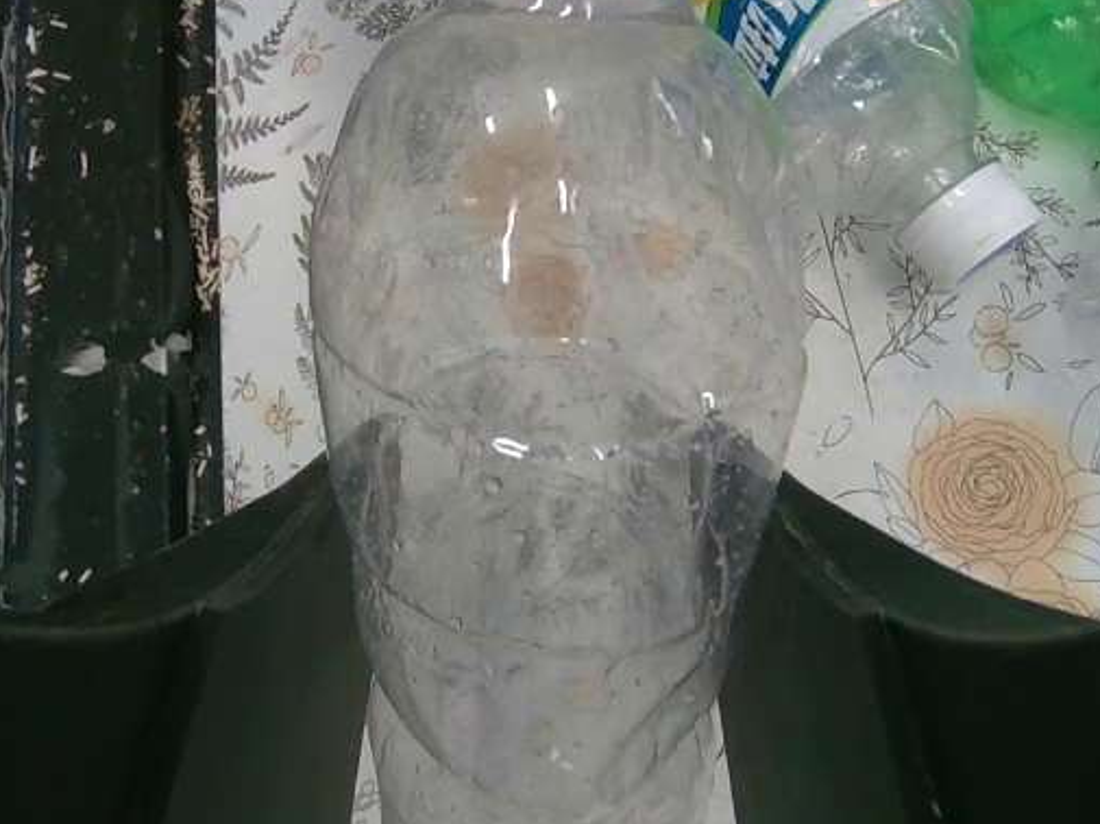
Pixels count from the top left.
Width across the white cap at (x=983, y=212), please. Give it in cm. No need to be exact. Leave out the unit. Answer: 2
